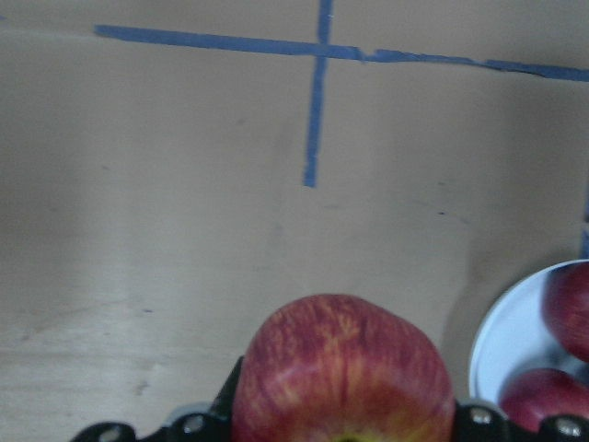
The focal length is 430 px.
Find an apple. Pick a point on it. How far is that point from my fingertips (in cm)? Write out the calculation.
Where the fingertips would meet: at (328, 378), depth ≈ 16.0 cm
Apple: at (338, 370), depth ≈ 11.7 cm
Ahead = object depth - fingertip depth = 11.7 - 16.0 = -4.3 cm
Right of the fingertips ≈ 0.0 cm
Down from the fingertips ≈ -1.8 cm
Total distance = √(ahead² + right² + down²) = √((-4.3)² + 0.0² + (-1.8)²) = 4.7 cm
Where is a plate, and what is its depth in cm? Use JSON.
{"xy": [513, 343], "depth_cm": 34.8}
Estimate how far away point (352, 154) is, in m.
0.330
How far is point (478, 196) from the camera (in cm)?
34.1
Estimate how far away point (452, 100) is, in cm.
33.3
